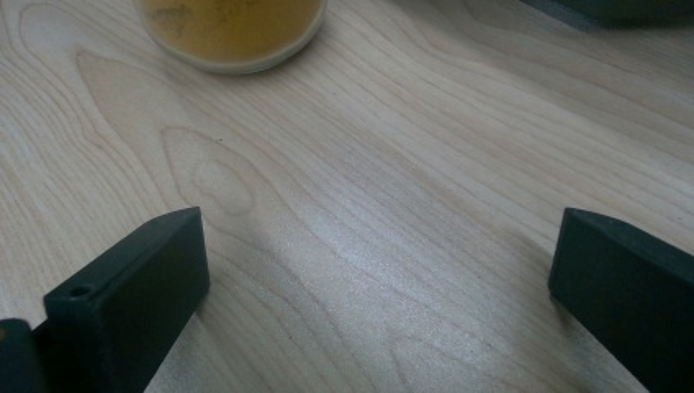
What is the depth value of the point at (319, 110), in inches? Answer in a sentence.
Along the camera's viewing axis, the point at (319, 110) is 4.4 in out.
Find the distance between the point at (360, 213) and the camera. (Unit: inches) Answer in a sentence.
Measured from the camera, the point at (360, 213) is 3.7 in away.
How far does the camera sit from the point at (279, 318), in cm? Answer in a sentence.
From the lens, the point at (279, 318) is about 8.3 cm away.
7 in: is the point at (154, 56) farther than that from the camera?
No.
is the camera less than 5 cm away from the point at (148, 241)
No.
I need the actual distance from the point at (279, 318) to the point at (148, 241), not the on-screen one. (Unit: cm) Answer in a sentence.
The point at (148, 241) lies at a distance from the point at (279, 318) of about 3.5 cm.
